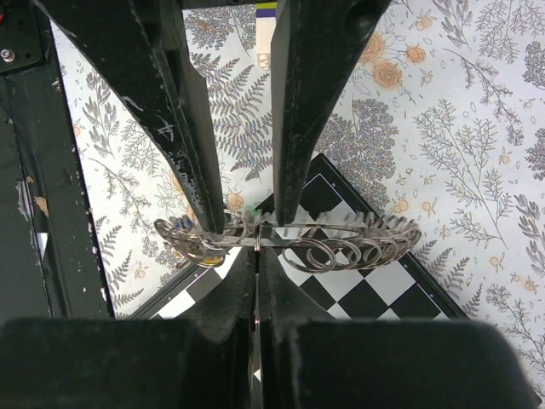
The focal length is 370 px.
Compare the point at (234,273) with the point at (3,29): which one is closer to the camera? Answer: the point at (234,273)
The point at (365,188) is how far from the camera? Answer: 0.391 meters
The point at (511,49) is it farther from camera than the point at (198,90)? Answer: yep
